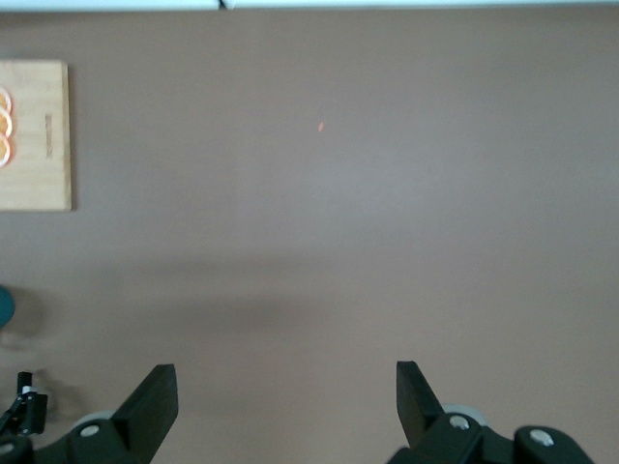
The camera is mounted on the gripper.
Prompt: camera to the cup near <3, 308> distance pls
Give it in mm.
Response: 609mm.

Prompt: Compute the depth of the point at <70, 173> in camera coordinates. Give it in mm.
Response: 611mm.

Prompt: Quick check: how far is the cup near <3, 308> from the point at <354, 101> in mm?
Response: 668mm.

